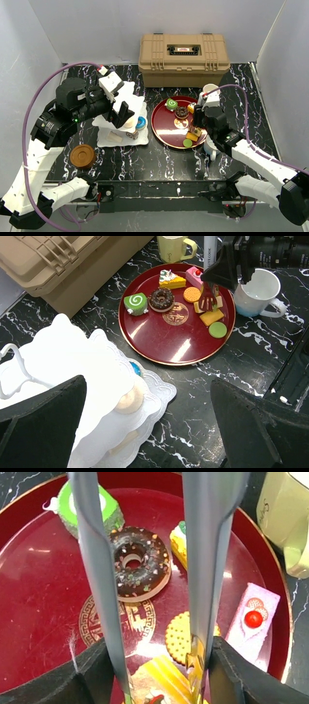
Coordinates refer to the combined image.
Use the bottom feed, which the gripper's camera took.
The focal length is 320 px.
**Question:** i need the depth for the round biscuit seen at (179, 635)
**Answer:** 27.0 centimetres or so.

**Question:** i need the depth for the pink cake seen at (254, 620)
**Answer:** 23.7 centimetres or so.

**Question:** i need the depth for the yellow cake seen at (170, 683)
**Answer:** 23.5 centimetres or so.

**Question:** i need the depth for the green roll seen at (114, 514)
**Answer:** 29.4 centimetres or so.

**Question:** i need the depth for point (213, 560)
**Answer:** 9.6 centimetres or so.

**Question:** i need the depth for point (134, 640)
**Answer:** 28.4 centimetres or so.

